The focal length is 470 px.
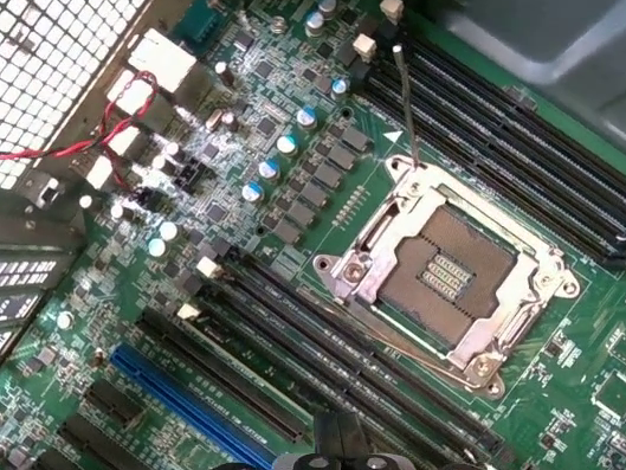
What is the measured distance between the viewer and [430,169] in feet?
0.692

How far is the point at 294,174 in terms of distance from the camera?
21.6 centimetres

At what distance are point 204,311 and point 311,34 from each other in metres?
0.136

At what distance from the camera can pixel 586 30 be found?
0.560ft

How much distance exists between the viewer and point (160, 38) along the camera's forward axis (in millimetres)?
190

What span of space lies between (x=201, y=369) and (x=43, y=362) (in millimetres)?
80

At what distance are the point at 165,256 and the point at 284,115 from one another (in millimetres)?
86

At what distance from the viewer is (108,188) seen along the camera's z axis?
212mm

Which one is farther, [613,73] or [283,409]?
[283,409]

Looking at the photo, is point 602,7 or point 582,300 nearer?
point 602,7

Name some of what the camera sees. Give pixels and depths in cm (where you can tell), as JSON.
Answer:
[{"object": "red wire", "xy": [79, 146]}, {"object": "square metal socket", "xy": [445, 274], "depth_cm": 21.0}]

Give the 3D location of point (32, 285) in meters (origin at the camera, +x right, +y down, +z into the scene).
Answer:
(-0.122, 0.022, 0.198)

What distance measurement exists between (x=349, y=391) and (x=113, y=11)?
18.0cm

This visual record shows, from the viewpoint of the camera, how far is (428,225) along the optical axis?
21.0cm

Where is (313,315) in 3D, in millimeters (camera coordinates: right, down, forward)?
(0, 36, 208)

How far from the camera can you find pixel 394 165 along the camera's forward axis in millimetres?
216

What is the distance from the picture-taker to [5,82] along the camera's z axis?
5.78 inches

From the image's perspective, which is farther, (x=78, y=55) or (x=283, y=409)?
(x=283, y=409)
